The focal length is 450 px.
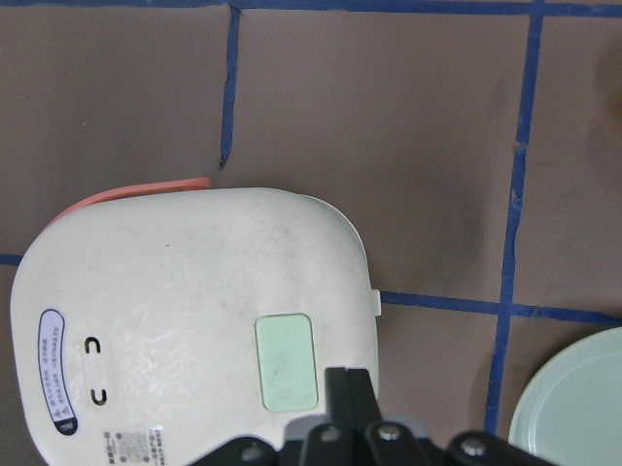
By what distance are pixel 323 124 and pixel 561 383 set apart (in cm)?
28.4

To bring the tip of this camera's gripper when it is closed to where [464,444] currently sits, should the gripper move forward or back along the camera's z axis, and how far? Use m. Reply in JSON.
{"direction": "back", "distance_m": 0.053}

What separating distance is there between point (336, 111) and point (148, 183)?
0.178 metres

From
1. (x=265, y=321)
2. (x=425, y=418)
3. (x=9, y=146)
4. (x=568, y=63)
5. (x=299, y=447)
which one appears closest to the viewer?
(x=299, y=447)

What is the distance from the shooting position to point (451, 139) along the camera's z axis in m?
0.366

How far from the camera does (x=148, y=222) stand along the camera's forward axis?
0.208 m

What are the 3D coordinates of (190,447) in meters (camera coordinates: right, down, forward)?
(-0.060, 0.102, 0.210)

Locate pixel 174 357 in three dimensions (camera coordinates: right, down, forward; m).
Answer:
(-0.065, 0.059, 0.206)

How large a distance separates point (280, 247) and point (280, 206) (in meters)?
0.020

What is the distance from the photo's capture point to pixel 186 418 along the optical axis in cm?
20.8

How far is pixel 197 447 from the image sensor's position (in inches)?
8.27

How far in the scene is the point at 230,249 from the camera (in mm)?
202

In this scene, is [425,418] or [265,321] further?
[425,418]

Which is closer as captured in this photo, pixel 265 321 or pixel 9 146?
pixel 265 321

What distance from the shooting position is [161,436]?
21.1cm

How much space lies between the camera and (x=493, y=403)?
1.235 ft

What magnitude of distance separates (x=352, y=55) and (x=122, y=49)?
0.203 metres

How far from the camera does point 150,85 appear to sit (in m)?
0.396

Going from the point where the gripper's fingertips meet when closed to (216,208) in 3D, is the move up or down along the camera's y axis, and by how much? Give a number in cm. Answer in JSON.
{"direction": "up", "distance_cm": 7.0}

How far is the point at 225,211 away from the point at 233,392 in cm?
8.3

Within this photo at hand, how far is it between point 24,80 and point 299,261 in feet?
1.209

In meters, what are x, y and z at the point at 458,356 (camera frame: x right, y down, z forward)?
(0.119, 0.107, 0.378)

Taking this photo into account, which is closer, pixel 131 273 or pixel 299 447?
pixel 299 447

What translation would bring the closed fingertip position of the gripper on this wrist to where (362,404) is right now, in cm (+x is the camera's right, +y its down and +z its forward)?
(0.3, -0.9, -2.8)

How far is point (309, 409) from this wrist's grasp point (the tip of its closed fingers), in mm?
50

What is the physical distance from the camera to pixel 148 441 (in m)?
0.212

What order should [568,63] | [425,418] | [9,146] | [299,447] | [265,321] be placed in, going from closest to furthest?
[299,447]
[265,321]
[568,63]
[425,418]
[9,146]
